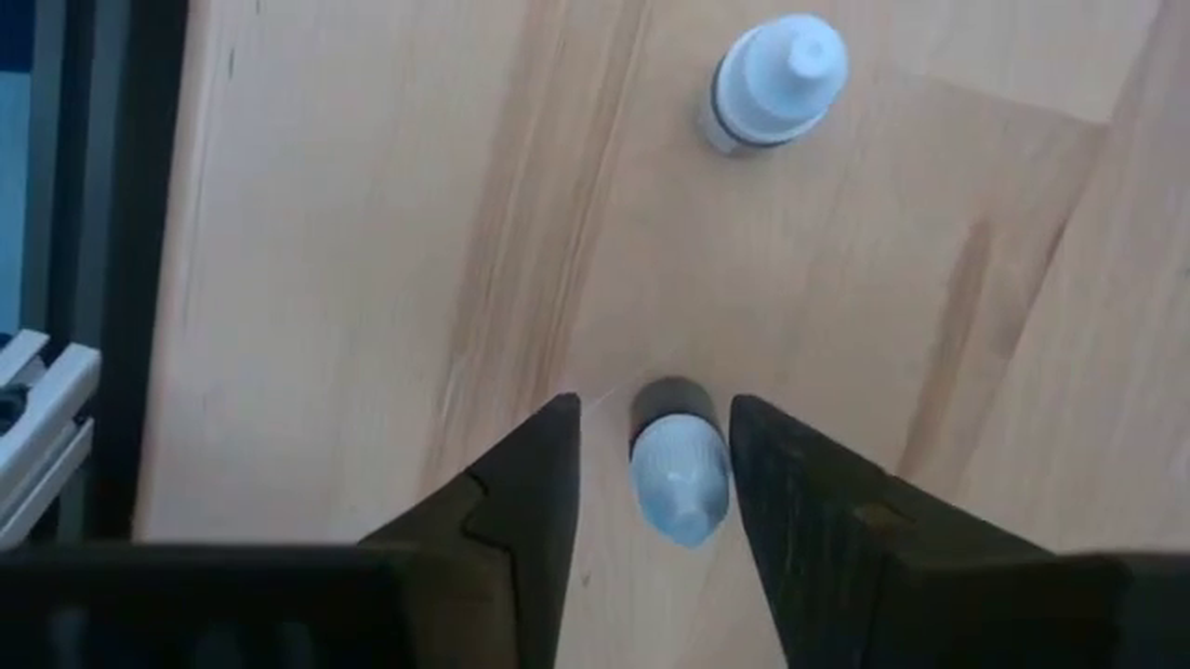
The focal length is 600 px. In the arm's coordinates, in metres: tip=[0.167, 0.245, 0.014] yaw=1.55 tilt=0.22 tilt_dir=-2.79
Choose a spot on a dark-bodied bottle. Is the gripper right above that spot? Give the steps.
Dark-bodied bottle: pixel (677, 463)
Spot straight below the gripper: (652, 438)
Offset right in the image ≈ 0.004 m
Offset up in the image ≈ 0.000 m
Image right, in the arm's axes = (cos(yaw), sin(yaw)) = (cos(1.55), sin(1.55)) = (0.021, 1.000)
Image up, in the arm's axes = (-sin(yaw), cos(yaw)) = (-1.000, 0.021)
Move = offset right × image right + offset up × image up = 0.004 × (0.021, 1.000) + 0.000 × (-1.000, 0.021) = (0.000, 0.004) m
New position = tip + move = (0.167, 0.245) + (0.000, 0.004) = (0.167, 0.249) m
Length of the move = √(0.000² + 0.004²) = 0.004 m
Lined up (within 0.02 m)? 0.004 < 0.02, so yes
